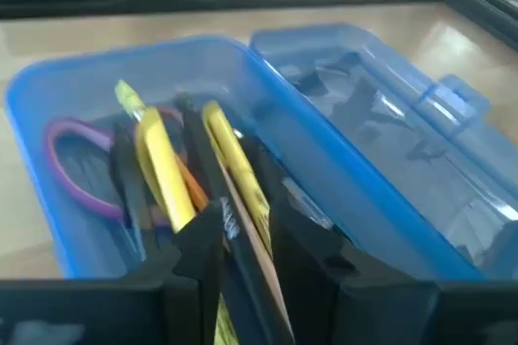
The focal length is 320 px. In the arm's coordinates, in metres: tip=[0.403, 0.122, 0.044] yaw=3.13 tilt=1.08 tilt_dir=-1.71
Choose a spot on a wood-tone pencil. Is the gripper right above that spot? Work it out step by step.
Wood-tone pencil: at (262, 257)
Spot straight below the gripper: (229, 254)
Gap right in the image ~ 0.014 m
Gap up in the image ~ 0.000 m
Image right, in the arm's axes = (cos(yaw), sin(yaw)) = (cos(3.13), sin(3.13)) = (-1.000, 0.012)
Image up, in the arm's axes = (-sin(yaw), cos(yaw)) = (-0.012, -1.000)
Move = gap right * image right + gap up * image up = 0.014 * (-1.000, 0.012) + 0.000 * (-0.012, -1.000) = (-0.014, 0.000) m
New position = tip + move = (0.403, 0.122) + (-0.014, 0.000) = (0.389, 0.122) m
Length of the move = sqrt((-0.014)**2 + 0.000**2) = 0.014 m
Lined up (within 0.02 m)? 0.014 < 0.02, so yes
